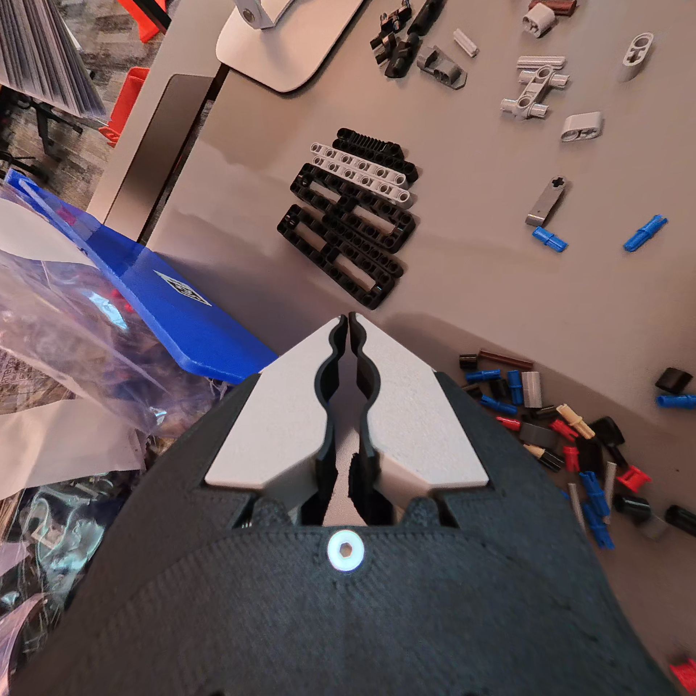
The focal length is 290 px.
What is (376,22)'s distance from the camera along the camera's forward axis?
0.711 ft

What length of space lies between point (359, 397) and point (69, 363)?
135 millimetres

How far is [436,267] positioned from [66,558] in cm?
22.5

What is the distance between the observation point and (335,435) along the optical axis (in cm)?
17.8

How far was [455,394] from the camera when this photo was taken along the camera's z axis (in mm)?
87

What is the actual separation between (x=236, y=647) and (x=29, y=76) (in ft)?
0.862

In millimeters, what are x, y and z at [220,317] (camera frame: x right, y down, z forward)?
(-89, -21, 204)

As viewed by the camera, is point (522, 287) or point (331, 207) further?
point (331, 207)

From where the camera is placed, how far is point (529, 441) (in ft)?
0.424

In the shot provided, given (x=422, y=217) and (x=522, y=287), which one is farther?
(x=422, y=217)

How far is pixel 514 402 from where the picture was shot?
13.6 cm

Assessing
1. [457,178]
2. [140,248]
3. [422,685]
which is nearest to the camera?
[422,685]

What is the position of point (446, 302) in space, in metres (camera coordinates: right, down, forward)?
(0.055, -0.025, 0.162)

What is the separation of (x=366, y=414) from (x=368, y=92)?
239 mm

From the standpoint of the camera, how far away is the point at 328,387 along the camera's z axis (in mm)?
105

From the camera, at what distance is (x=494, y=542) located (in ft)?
0.175

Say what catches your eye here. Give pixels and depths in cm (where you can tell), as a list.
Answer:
- instruction booklet [41,56]: 15.0 cm
- blue box lid [169,297]

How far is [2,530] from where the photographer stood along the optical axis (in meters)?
0.121
